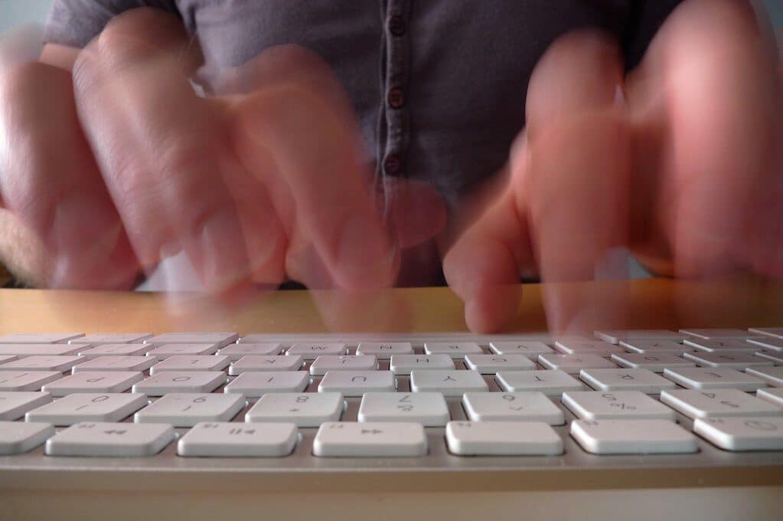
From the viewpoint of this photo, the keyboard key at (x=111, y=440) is 82 mm away.
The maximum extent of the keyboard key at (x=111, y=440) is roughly 16 mm.
